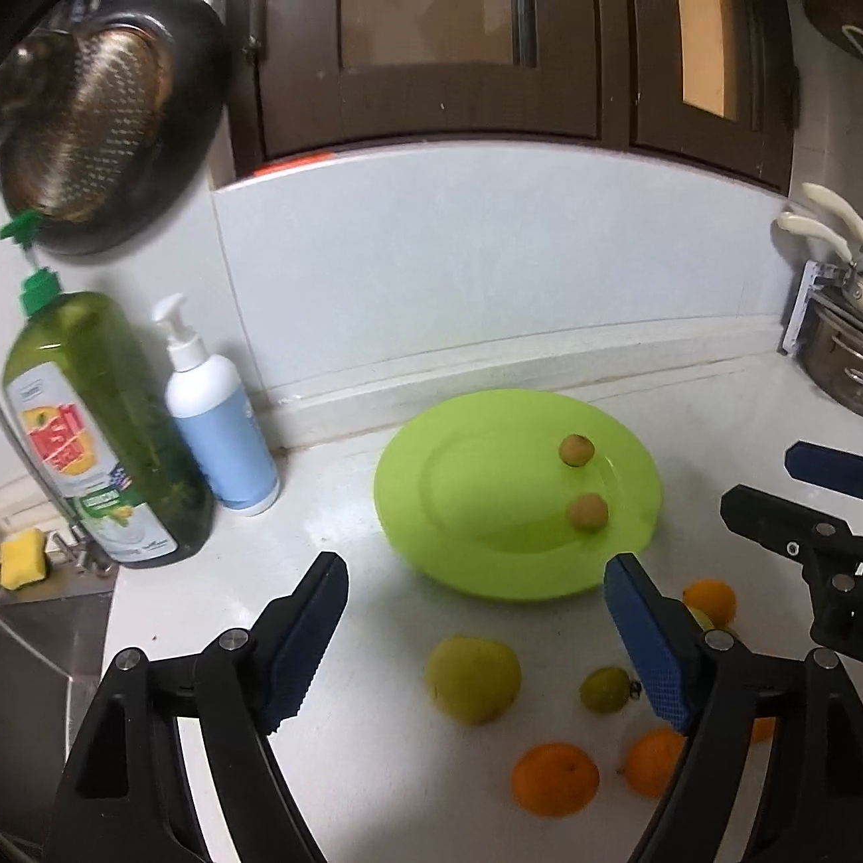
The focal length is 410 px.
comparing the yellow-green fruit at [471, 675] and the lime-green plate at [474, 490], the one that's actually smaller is the yellow-green fruit.
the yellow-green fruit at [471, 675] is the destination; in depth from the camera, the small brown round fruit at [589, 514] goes closer
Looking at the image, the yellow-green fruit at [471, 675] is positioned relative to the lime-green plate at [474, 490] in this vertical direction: down.
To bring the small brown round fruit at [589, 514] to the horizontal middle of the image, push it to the left.
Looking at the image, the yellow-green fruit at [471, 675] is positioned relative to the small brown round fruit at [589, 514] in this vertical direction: down.
